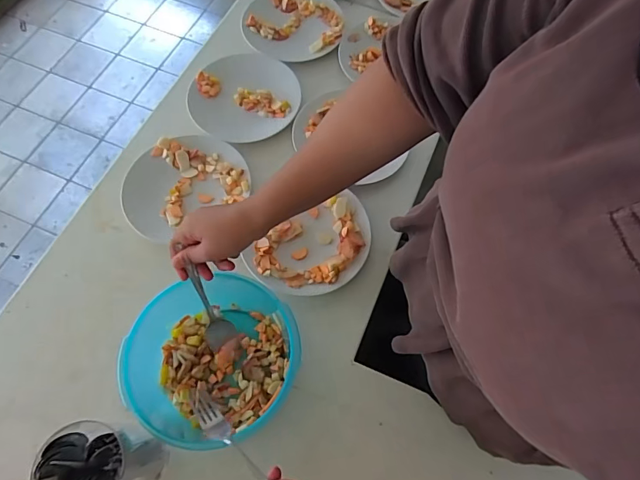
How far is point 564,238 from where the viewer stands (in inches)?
8.23

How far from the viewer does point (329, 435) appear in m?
0.555

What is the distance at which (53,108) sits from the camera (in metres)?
1.670

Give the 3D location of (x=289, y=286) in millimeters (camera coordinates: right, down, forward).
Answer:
(-44, 68, 618)

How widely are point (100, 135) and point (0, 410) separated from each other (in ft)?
4.338

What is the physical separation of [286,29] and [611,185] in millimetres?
791

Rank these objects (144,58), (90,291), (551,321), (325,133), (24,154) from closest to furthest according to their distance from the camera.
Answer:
(551,321), (325,133), (90,291), (24,154), (144,58)

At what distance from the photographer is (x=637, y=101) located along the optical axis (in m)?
0.190

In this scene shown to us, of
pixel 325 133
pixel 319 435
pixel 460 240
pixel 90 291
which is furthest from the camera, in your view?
pixel 90 291

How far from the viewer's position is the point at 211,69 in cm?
77.8

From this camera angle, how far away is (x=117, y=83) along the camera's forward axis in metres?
1.751

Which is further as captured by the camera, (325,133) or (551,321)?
(325,133)

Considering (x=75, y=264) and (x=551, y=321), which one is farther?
(x=75, y=264)

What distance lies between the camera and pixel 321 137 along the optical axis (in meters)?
0.415

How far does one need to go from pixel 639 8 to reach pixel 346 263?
47.7 cm

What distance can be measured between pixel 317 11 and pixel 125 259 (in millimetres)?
618

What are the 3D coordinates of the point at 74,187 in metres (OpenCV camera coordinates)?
(-0.891, -0.188, 1.530)

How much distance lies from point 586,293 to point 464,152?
117mm

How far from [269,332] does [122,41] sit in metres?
1.799

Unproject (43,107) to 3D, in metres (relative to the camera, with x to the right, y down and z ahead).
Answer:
(-1.095, -0.526, 1.669)

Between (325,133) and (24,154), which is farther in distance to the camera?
(24,154)

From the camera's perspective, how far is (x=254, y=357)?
1.904 feet

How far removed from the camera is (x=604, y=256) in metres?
0.195
